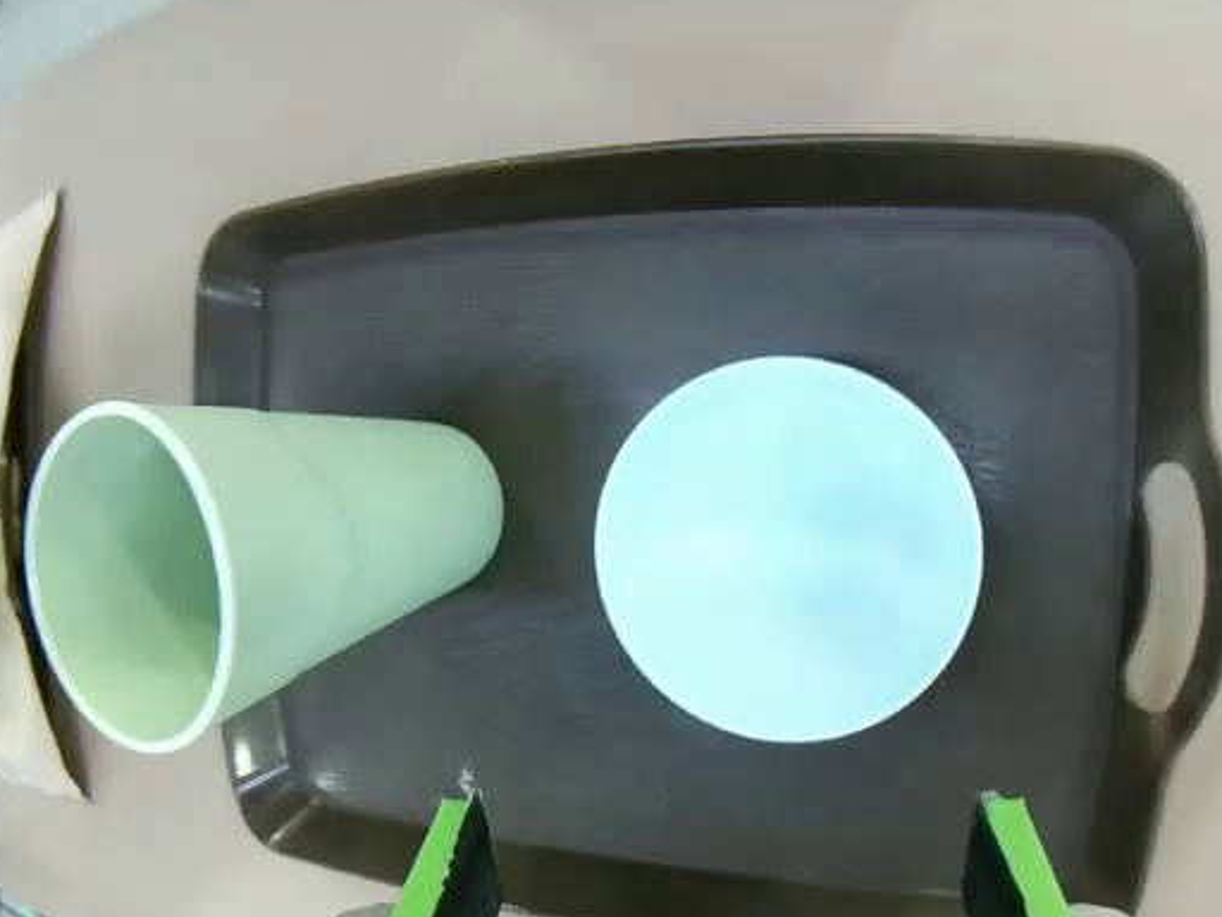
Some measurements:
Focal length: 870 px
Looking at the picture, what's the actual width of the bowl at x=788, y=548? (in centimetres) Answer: 11.2
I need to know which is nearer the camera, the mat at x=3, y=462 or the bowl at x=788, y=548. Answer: bowl
